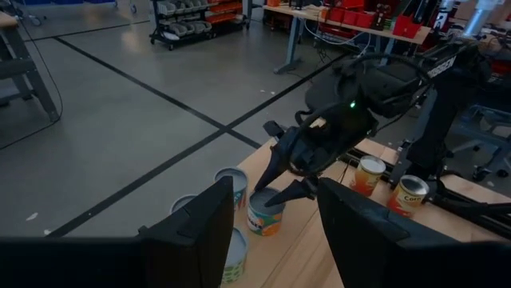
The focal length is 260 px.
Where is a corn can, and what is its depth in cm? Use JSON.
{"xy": [371, 167], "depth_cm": 70.7}
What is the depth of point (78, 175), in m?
1.86
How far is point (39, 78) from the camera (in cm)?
213.6
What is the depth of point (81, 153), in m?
2.04
